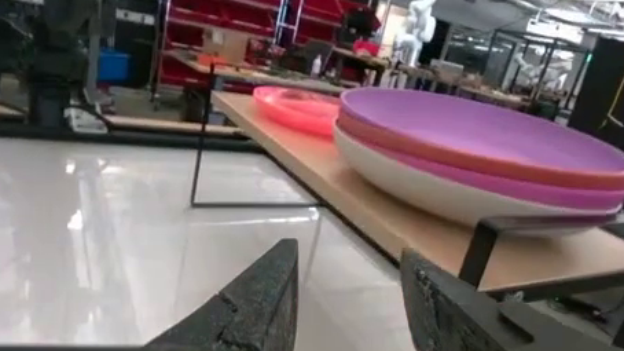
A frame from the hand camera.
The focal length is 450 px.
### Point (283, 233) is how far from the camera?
Its depth is about 53.6 cm.

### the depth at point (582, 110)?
The depth is 379.4 cm.

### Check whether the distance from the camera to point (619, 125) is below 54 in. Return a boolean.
false

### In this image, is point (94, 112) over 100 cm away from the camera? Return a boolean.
false

